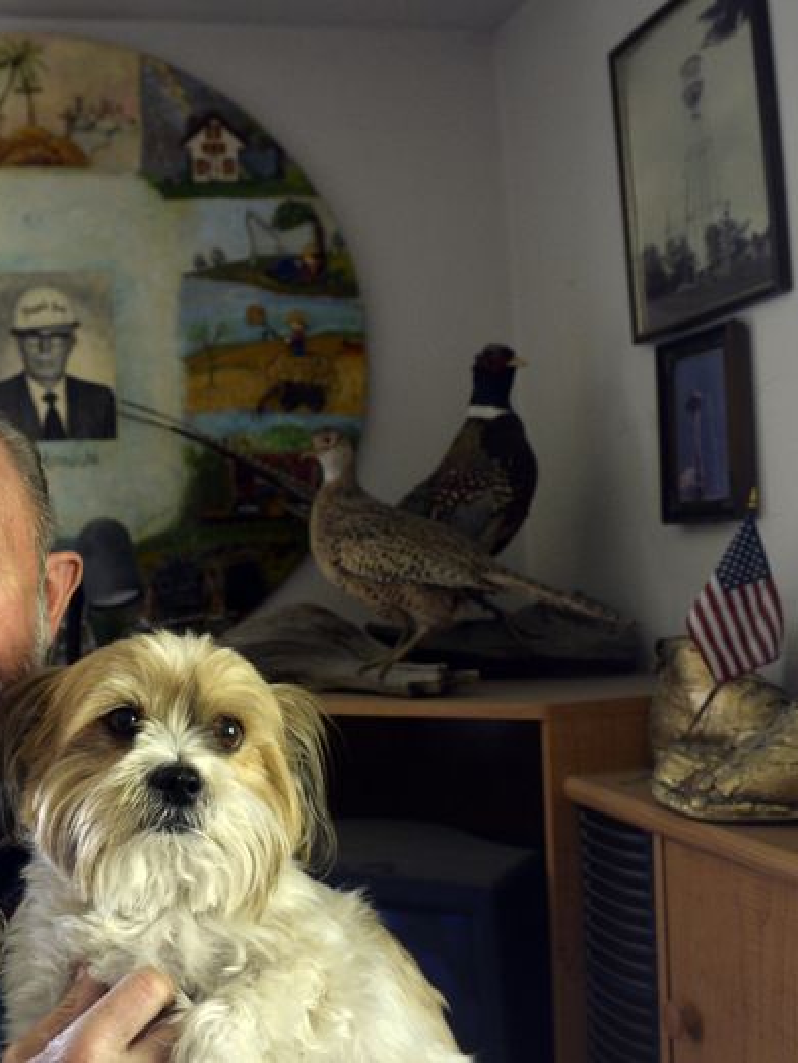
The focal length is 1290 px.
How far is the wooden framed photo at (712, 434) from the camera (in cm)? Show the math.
Opposite edges: (701, 330), (711, 523)
Real size ≈ 31.6 cm
Size in the image = √((711 - 701)² + (523 - 330)²) = 193 px
Distance = focal length × real size / size in the image = 1290 × 31.6 / 193 = 211.2 cm
